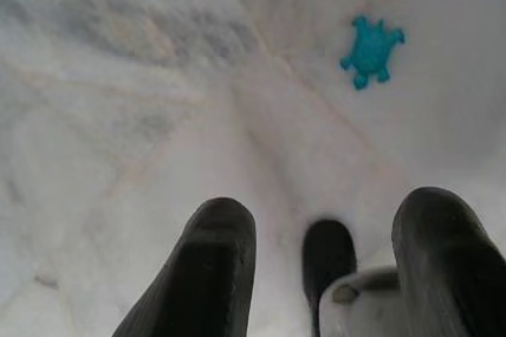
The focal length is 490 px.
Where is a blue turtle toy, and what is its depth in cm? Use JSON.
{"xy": [371, 49], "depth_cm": 62.3}
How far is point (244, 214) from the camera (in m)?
0.096
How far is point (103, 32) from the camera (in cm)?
64.0
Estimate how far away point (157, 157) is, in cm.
64.3
